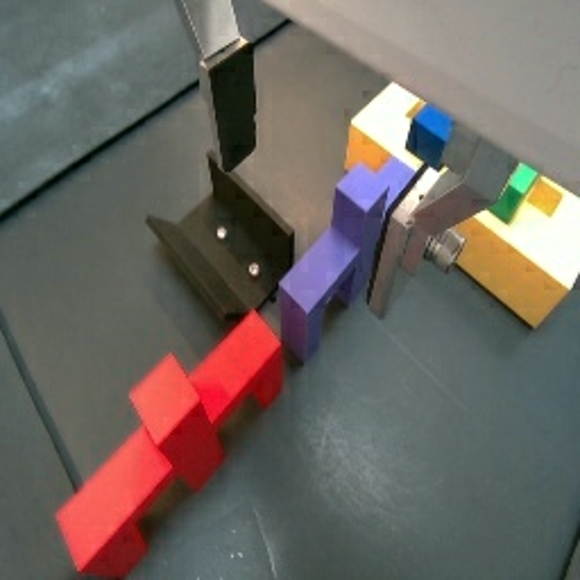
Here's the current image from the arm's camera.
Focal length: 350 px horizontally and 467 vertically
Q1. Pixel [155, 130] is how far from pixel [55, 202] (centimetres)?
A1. 13.5 centimetres.

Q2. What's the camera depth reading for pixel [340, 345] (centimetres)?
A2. 32.5 centimetres.

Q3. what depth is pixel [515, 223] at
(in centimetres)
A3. 31.5 centimetres.

